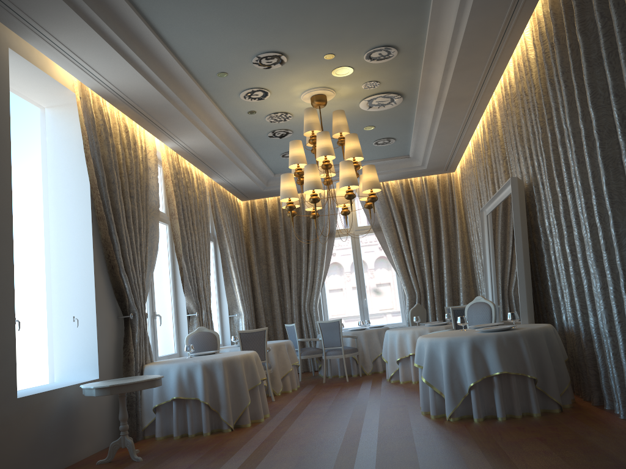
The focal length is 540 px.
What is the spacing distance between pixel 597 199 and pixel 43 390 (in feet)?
17.9

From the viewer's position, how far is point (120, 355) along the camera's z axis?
6623 mm

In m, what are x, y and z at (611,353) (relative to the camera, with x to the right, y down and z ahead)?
(2.69, 1.08, 4.88)

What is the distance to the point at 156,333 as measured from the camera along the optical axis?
8103mm

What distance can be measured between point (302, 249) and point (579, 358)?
24.2 feet

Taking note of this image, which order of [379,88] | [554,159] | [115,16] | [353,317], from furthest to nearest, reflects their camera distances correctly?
[353,317] > [379,88] > [554,159] > [115,16]

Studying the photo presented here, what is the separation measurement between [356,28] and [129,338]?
4515mm

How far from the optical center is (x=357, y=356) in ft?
33.1

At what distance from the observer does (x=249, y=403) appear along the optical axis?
21.0 feet

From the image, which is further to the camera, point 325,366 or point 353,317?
point 353,317

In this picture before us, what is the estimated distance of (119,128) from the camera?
7091mm

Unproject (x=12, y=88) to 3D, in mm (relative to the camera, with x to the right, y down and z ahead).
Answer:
(-3358, -1630, 6059)

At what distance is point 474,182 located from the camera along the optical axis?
10.6m

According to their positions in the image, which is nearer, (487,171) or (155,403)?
(155,403)

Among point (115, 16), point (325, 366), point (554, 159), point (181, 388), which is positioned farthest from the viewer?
point (325, 366)

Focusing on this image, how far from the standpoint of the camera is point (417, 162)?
11564 millimetres

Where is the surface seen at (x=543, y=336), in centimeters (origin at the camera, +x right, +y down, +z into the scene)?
(234, 104, 552)

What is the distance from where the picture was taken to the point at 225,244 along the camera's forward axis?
11.0m

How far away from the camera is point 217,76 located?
6.86 meters

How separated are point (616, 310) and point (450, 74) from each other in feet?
12.2

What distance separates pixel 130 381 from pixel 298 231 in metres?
7.75

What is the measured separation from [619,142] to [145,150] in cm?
603

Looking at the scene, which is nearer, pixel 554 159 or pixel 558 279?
pixel 554 159
